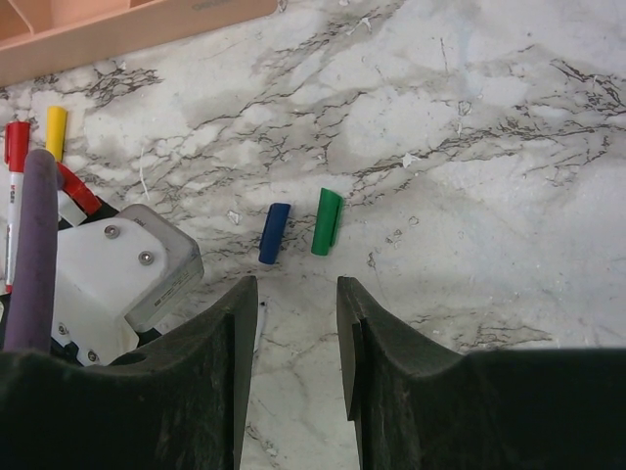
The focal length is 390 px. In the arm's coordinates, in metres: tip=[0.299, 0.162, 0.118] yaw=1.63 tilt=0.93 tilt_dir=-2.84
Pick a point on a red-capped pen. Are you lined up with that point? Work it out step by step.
Red-capped pen: pixel (16, 131)
Spot straight below the gripper: (350, 266)
Gap right in the image: about -0.270 m
Gap up in the image: about 0.107 m
Image right, in the arm's axes = (cos(yaw), sin(yaw)) = (cos(1.63), sin(1.63)) = (-0.059, 0.998)
Image up, in the arm's axes = (-sin(yaw), cos(yaw)) = (-0.998, -0.059)
Move = gap right * image right + gap up * image up = -0.270 * (-0.059, 0.998) + 0.107 * (-0.998, -0.059) = (-0.091, -0.276) m
Target = tip + move = (0.299, 0.162) + (-0.091, -0.276) = (0.208, -0.114) m
Distance to move = sqrt((-0.091)^2 + (-0.276)^2) = 0.291 m
Lined up (within 0.02 m)? 0.291 >= 0.02, so no
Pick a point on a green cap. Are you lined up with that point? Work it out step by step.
Green cap: pixel (331, 203)
Spot straight below the gripper: (350, 266)
Gap right in the image: about -0.010 m
Gap up in the image: about 0.040 m
Image right, in the arm's axes = (cos(yaw), sin(yaw)) = (cos(1.63), sin(1.63)) = (-0.059, 0.998)
Image up, in the arm's axes = (-sin(yaw), cos(yaw)) = (-0.998, -0.059)
Move = gap right * image right + gap up * image up = -0.010 * (-0.059, 0.998) + 0.040 * (-0.998, -0.059) = (-0.039, -0.012) m
Target = tip + move = (0.299, 0.162) + (-0.039, -0.012) = (0.260, 0.150) m
Distance to move = sqrt((-0.039)^2 + (-0.012)^2) = 0.041 m
Lined up (within 0.02 m)? 0.041 >= 0.02, so no
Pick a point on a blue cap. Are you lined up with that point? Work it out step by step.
Blue cap: pixel (279, 211)
Spot straight below the gripper: (350, 266)
Gap right in the image: about -0.044 m
Gap up in the image: about 0.036 m
Image right, in the arm's axes = (cos(yaw), sin(yaw)) = (cos(1.63), sin(1.63)) = (-0.059, 0.998)
Image up, in the arm's axes = (-sin(yaw), cos(yaw)) = (-0.998, -0.059)
Move = gap right * image right + gap up * image up = -0.044 * (-0.059, 0.998) + 0.036 * (-0.998, -0.059) = (-0.033, -0.046) m
Target = tip + move = (0.299, 0.162) + (-0.033, -0.046) = (0.266, 0.116) m
Distance to move = sqrt((-0.033)^2 + (-0.046)^2) = 0.057 m
Lined up (within 0.02 m)? 0.057 >= 0.02, so no
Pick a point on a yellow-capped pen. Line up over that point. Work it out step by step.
Yellow-capped pen: pixel (57, 115)
Spot straight below the gripper: (350, 266)
Gap right in the image: about -0.227 m
Gap up in the image: about 0.116 m
Image right, in the arm's axes = (cos(yaw), sin(yaw)) = (cos(1.63), sin(1.63)) = (-0.059, 0.998)
Image up, in the arm's axes = (-sin(yaw), cos(yaw)) = (-0.998, -0.059)
Move = gap right * image right + gap up * image up = -0.227 * (-0.059, 0.998) + 0.116 * (-0.998, -0.059) = (-0.102, -0.233) m
Target = tip + move = (0.299, 0.162) + (-0.102, -0.233) = (0.197, -0.071) m
Distance to move = sqrt((-0.102)^2 + (-0.233)^2) = 0.254 m
Lined up before the move (within 0.02 m)? 0.254 >= 0.02, so no
